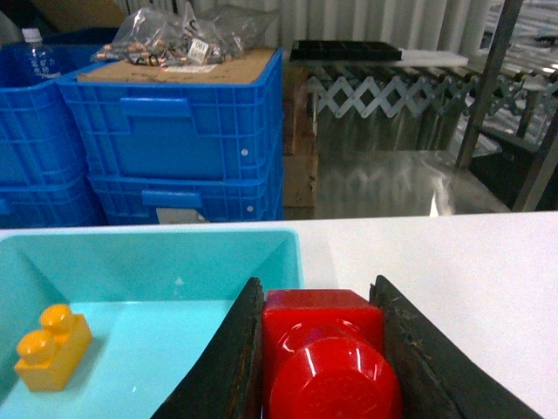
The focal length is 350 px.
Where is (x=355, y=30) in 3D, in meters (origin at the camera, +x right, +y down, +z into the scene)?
(0.387, -1.017, 1.883)

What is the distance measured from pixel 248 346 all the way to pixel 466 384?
4.3 centimetres

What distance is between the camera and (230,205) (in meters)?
0.62

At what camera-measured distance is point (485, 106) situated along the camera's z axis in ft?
3.99

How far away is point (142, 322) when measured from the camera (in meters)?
0.40

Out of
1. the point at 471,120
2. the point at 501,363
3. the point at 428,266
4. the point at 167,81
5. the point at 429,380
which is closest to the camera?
the point at 429,380

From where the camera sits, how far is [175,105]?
1.700ft

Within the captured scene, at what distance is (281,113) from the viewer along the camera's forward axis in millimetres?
848

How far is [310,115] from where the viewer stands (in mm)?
1395

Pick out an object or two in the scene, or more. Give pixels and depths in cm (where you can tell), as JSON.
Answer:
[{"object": "red block", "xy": [323, 353], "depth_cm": 7.0}, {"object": "white table", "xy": [453, 263], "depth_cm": 50.4}, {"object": "blue box", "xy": [158, 263]}]

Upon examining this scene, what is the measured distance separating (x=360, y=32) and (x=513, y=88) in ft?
2.76

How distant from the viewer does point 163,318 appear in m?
0.41

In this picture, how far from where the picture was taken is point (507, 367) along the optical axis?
0.37 meters

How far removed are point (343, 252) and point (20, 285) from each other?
1.304 ft

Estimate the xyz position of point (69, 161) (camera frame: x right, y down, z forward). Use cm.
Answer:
(-35.7, -9.5, 58.2)

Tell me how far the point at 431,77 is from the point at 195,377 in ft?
5.35

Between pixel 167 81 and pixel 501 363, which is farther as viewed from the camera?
pixel 167 81

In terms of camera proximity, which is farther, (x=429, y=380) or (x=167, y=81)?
(x=167, y=81)
